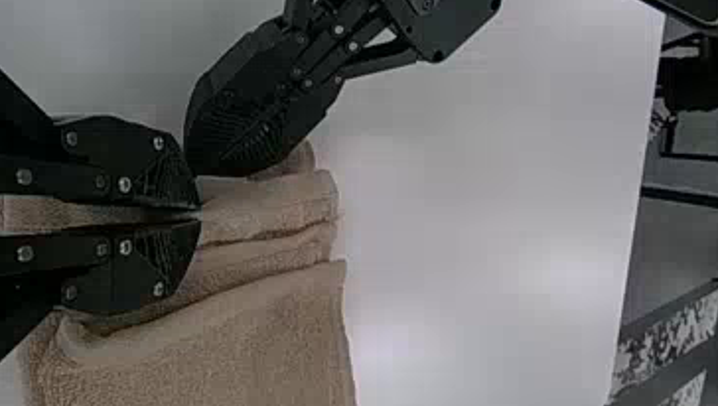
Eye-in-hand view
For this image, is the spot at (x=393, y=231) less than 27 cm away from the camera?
No
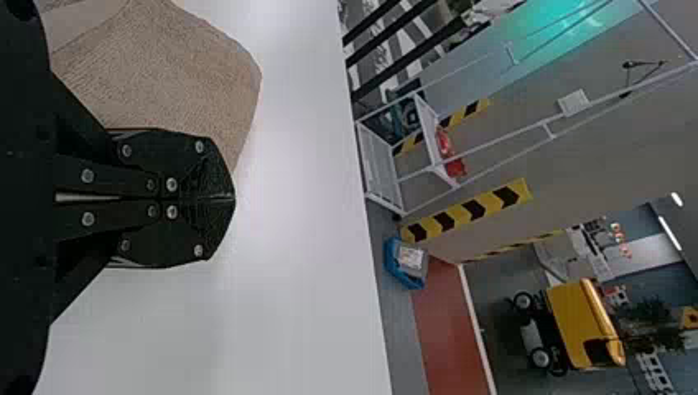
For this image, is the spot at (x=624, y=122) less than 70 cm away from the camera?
No
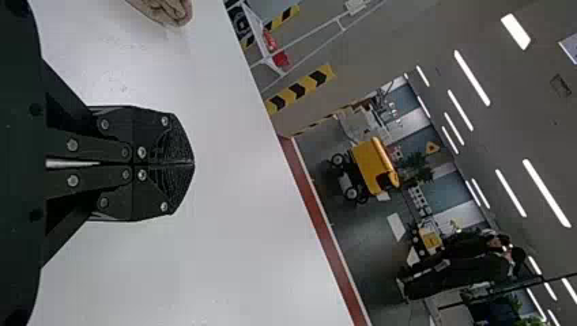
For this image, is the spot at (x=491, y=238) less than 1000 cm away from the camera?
Yes
